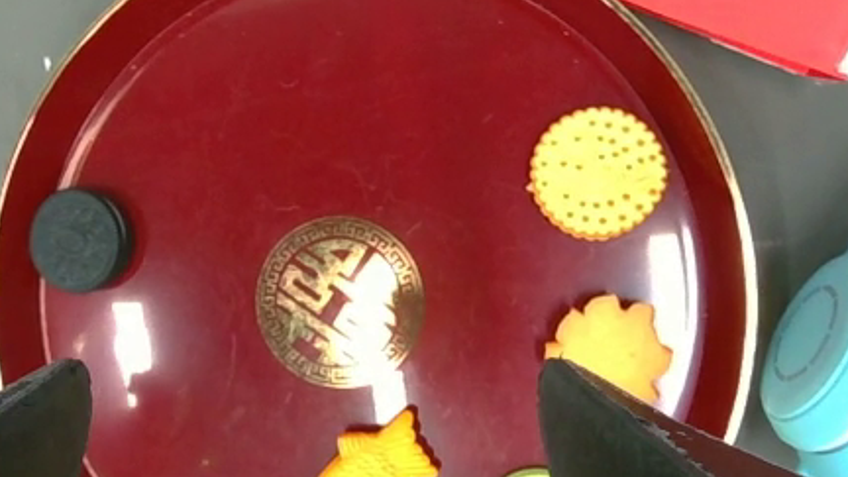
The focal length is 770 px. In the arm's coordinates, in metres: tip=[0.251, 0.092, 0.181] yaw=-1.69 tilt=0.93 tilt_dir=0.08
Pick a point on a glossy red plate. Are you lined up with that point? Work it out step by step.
Glossy red plate: at (214, 50)
Where the gripper would land if lowered vertically: (422, 336)
Offset right in the picture ≈ -0.088 m
Offset up in the picture ≈ 0.119 m
Picture right, in the arm's axes = (cos(yaw), sin(yaw)) = (cos(-1.69), sin(-1.69)) = (-0.119, -0.993)
Picture up, in the arm's axes = (-sin(yaw), cos(yaw)) = (0.993, -0.119)
Move = offset right · picture right + offset up · picture up = -0.088 · (-0.119, -0.993) + 0.119 · (0.993, -0.119) = (0.129, 0.073) m
Goal = tip + move = (0.251, 0.092) + (0.129, 0.073) = (0.380, 0.165) m
Length of the move = √(0.129² + 0.073²) = 0.148 m
Lined up (within 0.02 m)? 0.148 ≥ 0.02, so no
